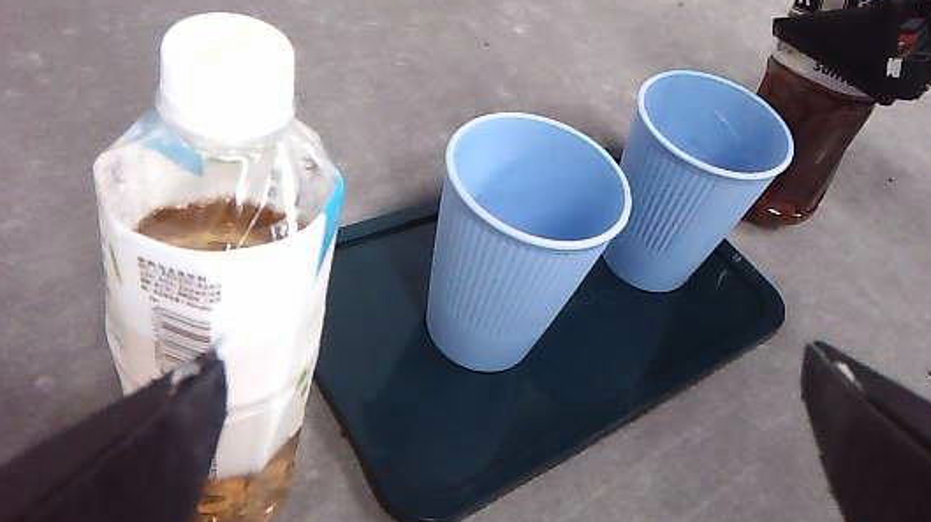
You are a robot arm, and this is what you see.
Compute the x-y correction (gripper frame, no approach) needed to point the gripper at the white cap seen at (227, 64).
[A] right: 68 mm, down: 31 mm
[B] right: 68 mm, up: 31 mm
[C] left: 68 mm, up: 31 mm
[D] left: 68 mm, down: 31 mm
[C]
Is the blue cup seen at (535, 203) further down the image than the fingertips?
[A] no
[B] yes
[A]
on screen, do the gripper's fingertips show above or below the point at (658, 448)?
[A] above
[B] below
[A]
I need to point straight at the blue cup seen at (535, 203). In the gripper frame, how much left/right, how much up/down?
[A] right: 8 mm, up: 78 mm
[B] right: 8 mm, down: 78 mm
[B]
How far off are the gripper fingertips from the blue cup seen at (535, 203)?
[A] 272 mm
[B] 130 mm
[A]
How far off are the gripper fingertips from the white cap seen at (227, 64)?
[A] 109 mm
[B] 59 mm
[A]
